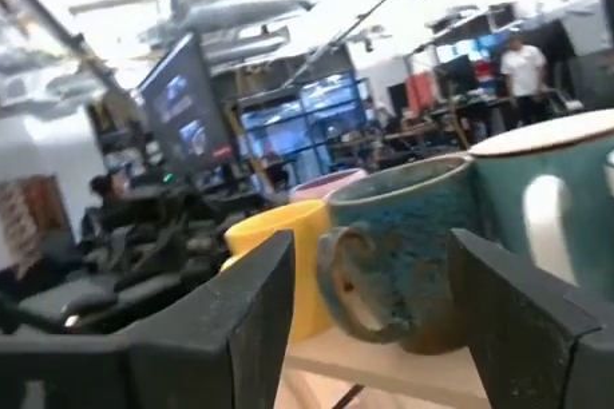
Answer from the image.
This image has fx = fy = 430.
The gap from the gripper tips to the dark teal-glazed mug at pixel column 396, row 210 is around 5.5 in.
The white handle at pixel column 545, row 195 lies roughly 5.1 in from the fingertips.
